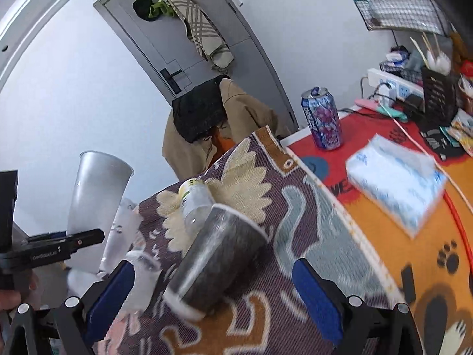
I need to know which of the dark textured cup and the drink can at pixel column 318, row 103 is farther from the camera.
Farther: the drink can
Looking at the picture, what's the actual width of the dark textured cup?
I'd estimate 0.064 m.
